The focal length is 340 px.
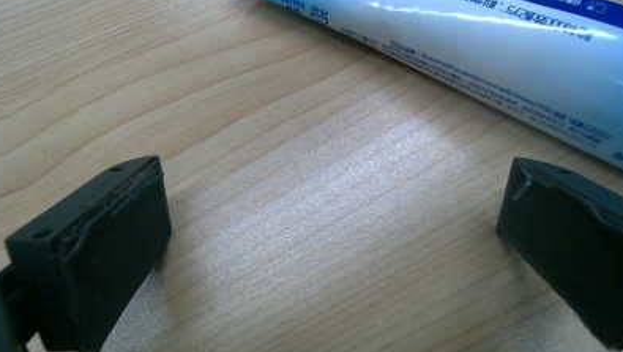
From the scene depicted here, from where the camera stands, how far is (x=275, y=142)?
0.359 feet

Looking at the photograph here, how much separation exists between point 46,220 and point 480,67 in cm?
10.9

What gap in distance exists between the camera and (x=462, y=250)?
9.8 cm

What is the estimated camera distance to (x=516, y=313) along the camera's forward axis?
9.2 centimetres

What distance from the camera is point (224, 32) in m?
0.126

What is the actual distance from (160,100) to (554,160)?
131mm

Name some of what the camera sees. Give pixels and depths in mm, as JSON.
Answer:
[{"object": "toothpaste tube", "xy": [483, 49], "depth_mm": 96}]

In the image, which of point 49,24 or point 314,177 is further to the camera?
point 49,24

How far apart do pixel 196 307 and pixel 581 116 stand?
0.116 meters

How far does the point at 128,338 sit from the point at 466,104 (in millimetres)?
124

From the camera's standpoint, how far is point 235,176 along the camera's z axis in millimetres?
105

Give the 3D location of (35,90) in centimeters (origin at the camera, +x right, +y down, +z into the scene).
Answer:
(-9.4, -2.9, 11.4)

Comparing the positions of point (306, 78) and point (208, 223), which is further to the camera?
point (306, 78)

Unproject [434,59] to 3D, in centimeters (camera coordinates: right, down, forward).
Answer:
(3.8, -3.6, 10.4)

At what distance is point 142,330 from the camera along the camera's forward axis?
88 millimetres

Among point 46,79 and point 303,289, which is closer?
point 303,289

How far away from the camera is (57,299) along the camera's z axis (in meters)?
0.052

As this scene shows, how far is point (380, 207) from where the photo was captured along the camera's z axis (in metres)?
0.102
